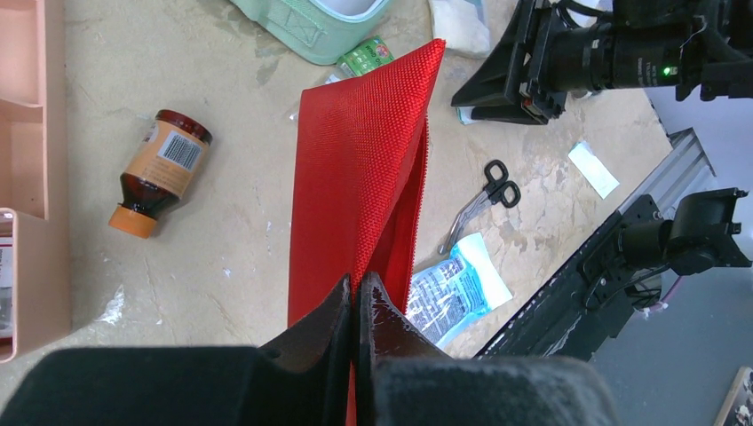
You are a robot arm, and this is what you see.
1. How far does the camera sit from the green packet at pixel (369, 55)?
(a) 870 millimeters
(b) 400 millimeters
b
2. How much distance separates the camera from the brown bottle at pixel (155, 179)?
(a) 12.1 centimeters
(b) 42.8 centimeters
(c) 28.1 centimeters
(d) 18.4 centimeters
c
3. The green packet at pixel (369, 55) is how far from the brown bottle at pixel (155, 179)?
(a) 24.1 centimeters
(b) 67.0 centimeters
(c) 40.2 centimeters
a
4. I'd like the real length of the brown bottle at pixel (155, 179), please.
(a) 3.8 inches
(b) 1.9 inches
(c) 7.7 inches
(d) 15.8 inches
a
